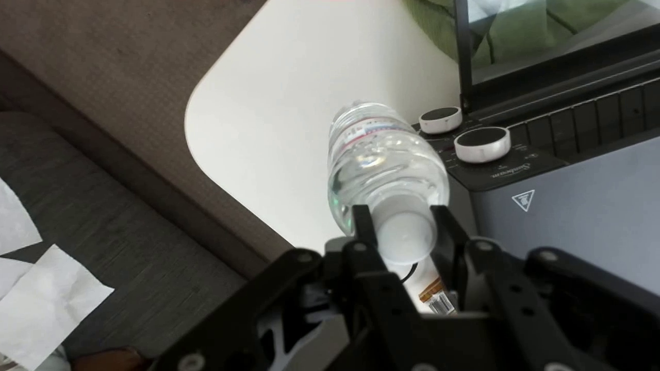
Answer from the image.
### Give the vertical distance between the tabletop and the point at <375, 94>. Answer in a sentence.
It's 0.0 centimeters up.

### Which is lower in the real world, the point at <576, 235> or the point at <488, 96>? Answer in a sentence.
The point at <488, 96> is lower.

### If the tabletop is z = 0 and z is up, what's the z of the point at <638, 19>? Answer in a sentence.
It's 1.8 centimeters up.

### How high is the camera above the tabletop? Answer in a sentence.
The camera is at 44.6 centimeters.

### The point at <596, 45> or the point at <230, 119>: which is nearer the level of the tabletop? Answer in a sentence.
It's the point at <230, 119>.

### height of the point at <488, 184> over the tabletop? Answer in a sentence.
It's 20.0 centimeters up.

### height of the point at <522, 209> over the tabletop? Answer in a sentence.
It's 20.8 centimeters up.

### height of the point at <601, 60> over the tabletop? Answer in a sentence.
Its height is 3.4 centimeters.

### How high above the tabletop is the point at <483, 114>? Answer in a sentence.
Its height is 4.2 centimeters.

